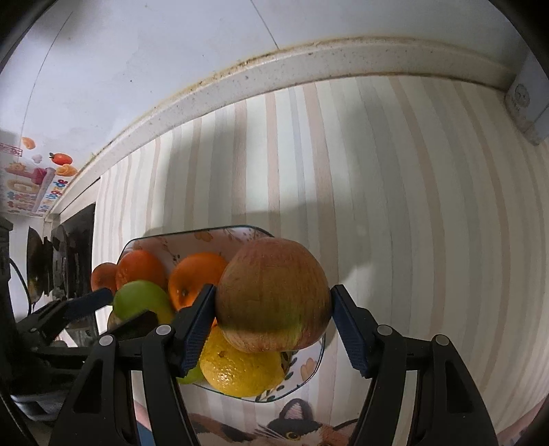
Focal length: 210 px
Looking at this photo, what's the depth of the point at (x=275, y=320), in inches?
Around 3.5in.
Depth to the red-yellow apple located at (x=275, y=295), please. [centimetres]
Looks like 9.2cm.
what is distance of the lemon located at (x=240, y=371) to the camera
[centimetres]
The camera is 11.8cm from the lemon located at (x=240, y=371).
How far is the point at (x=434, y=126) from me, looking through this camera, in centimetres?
Maybe 13.9cm.
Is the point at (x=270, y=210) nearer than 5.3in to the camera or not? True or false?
false
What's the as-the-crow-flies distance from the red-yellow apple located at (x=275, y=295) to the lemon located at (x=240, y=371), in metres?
approx 0.072m
